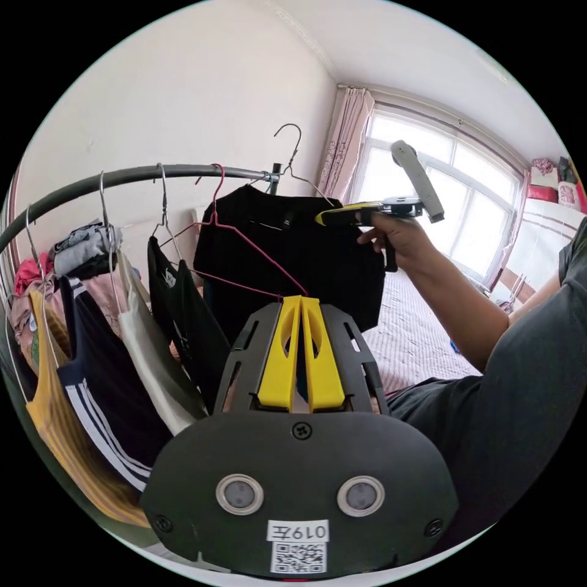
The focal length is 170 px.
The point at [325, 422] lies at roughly 4.8 centimeters from the camera.
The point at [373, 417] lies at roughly 4.8 centimeters from the camera.
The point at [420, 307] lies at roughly 192.2 centimeters from the camera.
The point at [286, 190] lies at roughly 218.4 centimeters from the camera.
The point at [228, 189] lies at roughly 135.9 centimeters from the camera.
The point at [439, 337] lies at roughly 150.2 centimeters from the camera.
